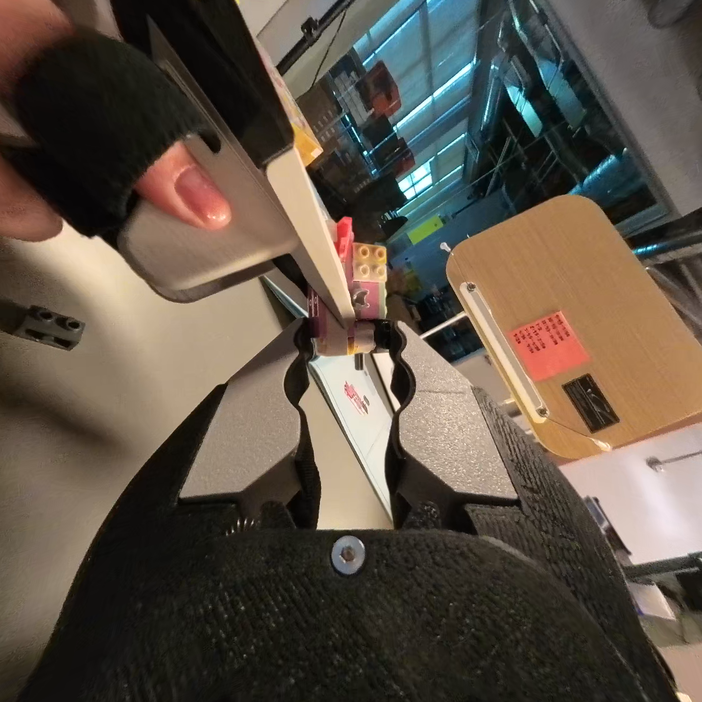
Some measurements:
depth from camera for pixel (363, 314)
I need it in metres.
0.13 m, roughly.

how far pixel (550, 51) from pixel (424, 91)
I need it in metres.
They're about 2.26 m apart.

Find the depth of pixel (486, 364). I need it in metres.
It's roughly 3.87 m from the lens.

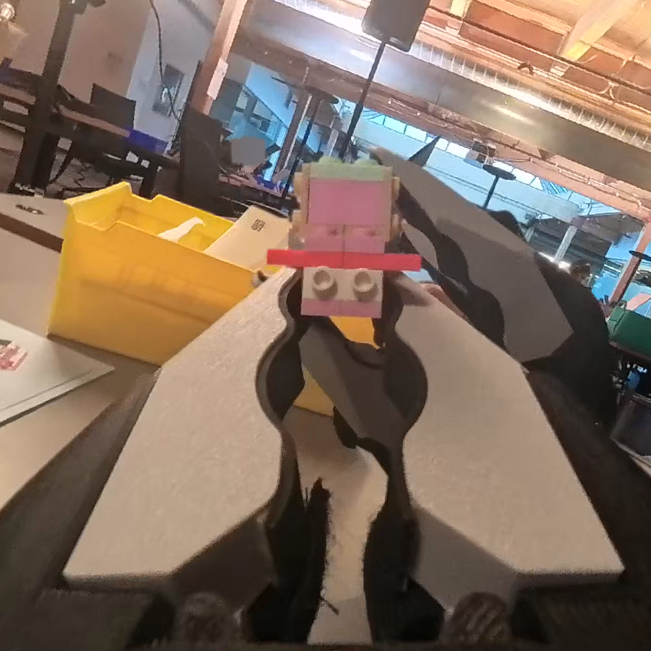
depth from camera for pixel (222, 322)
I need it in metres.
0.11 m, roughly.

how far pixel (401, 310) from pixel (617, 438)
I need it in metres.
They're about 4.18 m apart.

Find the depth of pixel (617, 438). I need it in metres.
It's roughly 3.66 m from the lens.

